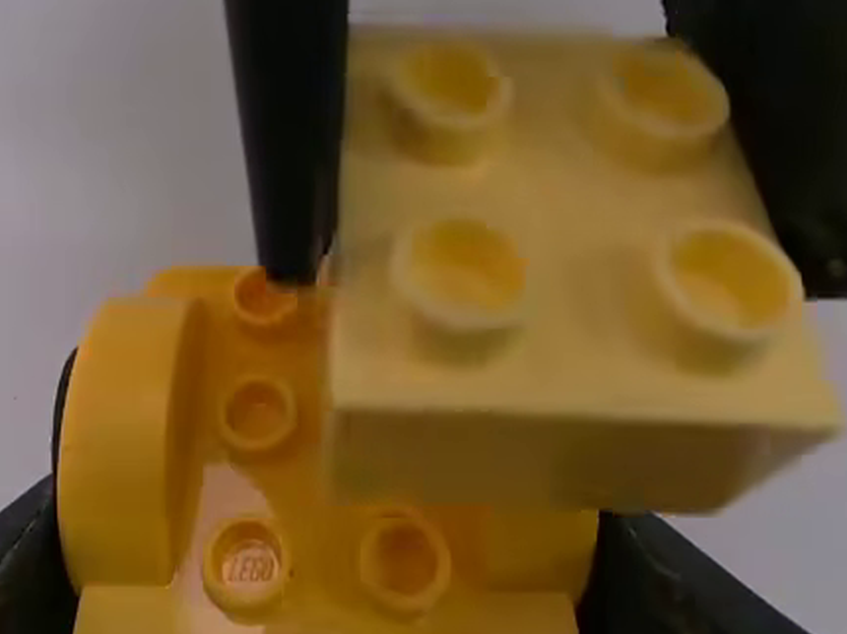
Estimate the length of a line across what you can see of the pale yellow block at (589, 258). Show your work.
Actual size ≈ 3.8 cm
Opposite edges: (581, 507), (598, 37)
Size in pixels = √((598 - 581)² + (507 - 37)²) = 470 px
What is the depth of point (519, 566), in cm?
7.2
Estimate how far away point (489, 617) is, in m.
0.071
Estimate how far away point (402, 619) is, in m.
0.070
